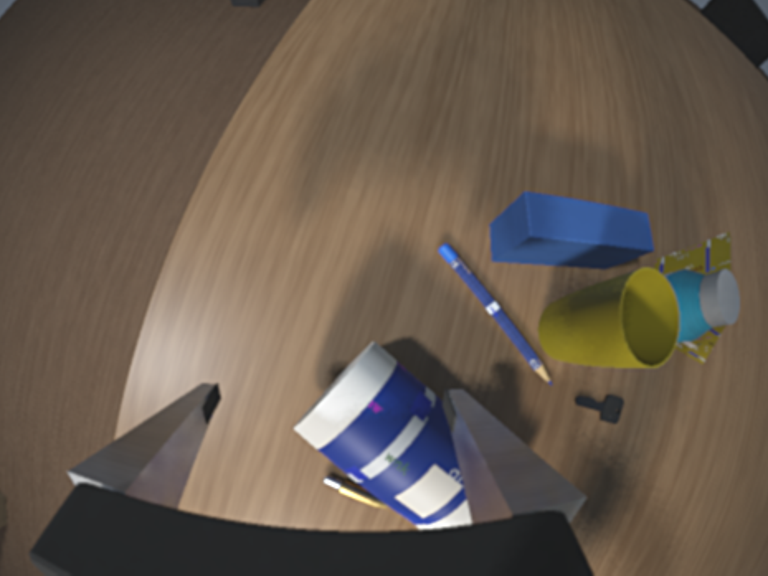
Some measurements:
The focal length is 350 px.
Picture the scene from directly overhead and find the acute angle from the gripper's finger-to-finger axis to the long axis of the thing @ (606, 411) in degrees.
19 deg
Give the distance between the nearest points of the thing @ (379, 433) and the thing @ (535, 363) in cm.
6 cm
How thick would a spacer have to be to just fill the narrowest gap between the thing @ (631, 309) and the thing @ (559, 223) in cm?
2 cm
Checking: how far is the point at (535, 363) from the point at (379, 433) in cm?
12 cm
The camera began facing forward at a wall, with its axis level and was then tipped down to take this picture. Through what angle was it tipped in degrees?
79 deg
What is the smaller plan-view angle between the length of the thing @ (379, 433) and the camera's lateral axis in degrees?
41 deg
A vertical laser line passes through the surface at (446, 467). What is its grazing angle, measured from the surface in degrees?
76 deg
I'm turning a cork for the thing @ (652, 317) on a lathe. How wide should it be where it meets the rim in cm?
5 cm
